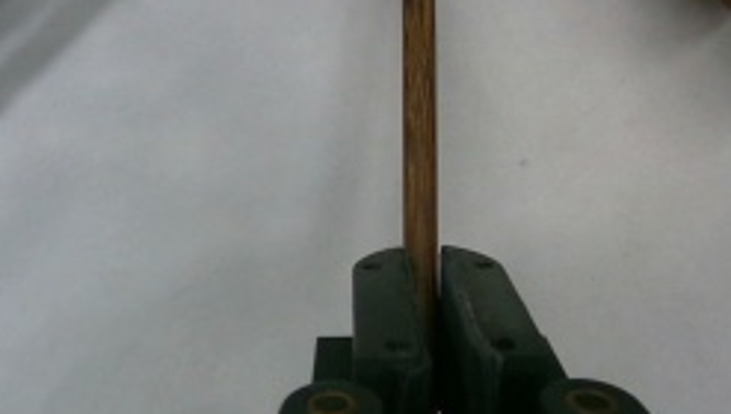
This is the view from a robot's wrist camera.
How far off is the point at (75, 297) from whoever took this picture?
5.1 inches

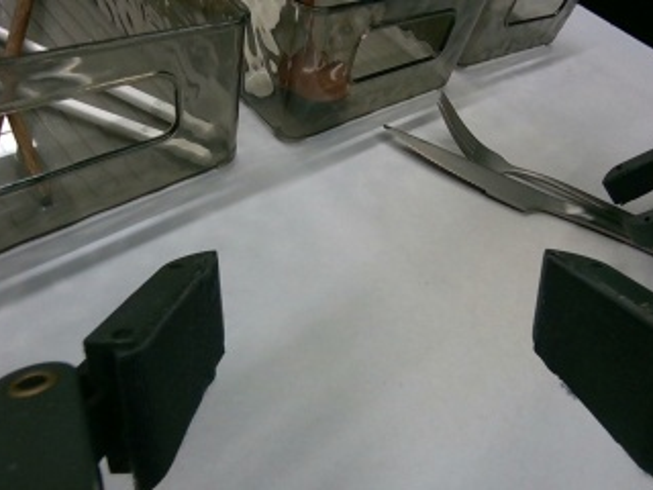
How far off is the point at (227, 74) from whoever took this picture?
7.3 inches

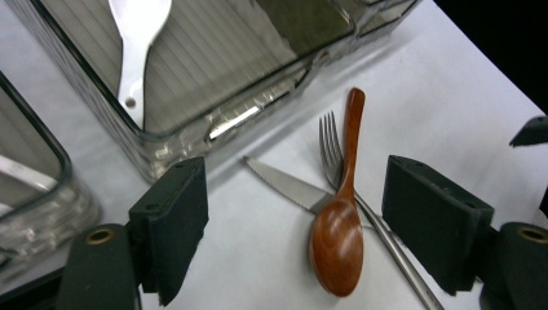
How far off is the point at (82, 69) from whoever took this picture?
4.4 inches

